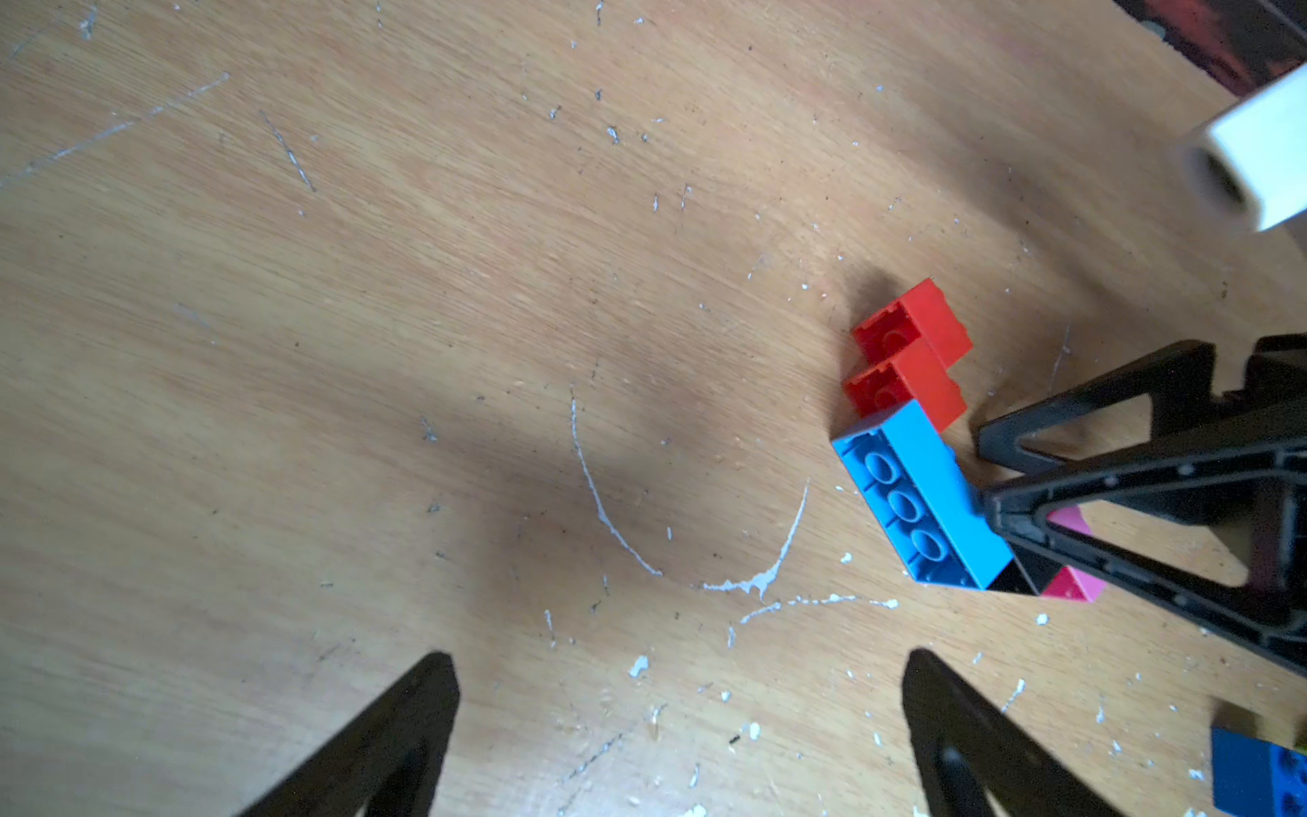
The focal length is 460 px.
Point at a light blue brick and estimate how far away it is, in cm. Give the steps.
Position in the image: (900, 463)
Endpoints: (884, 528), (964, 479)
Apparent size = sqrt((964 - 884)**2 + (528 - 479)**2) = 94 px
Actual size ~ 3.7 cm
Depth = focal length * actual size / apparent size = 460 * 3.7 / 94 = 18.1 cm
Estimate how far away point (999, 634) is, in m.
0.194
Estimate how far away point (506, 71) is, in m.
0.188
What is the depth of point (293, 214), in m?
0.156
